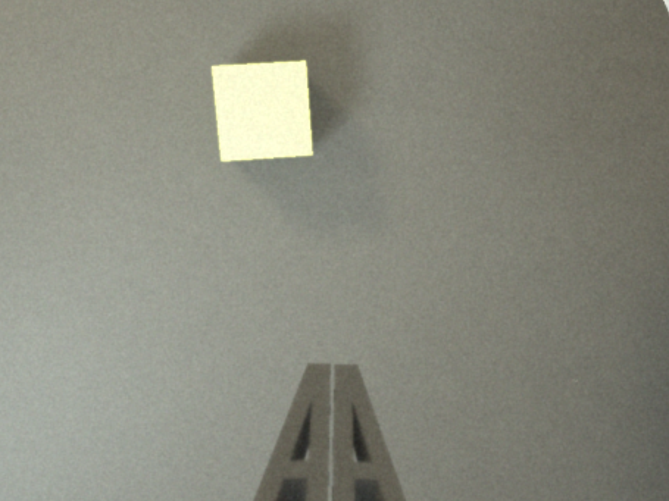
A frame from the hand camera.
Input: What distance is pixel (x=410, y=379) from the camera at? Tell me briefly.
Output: From the lens, pixel (x=410, y=379) is about 0.204 meters away.
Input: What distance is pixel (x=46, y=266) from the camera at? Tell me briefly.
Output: From the lens, pixel (x=46, y=266) is about 0.186 meters away.
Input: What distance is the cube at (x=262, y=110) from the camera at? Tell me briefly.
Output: From the lens, the cube at (x=262, y=110) is about 0.161 meters away.
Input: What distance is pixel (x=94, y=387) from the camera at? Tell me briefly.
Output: From the lens, pixel (x=94, y=387) is about 0.195 meters away.
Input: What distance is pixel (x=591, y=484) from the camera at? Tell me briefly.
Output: From the lens, pixel (x=591, y=484) is about 0.217 meters away.
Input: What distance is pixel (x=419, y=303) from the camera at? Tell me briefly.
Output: From the lens, pixel (x=419, y=303) is about 0.199 meters away.
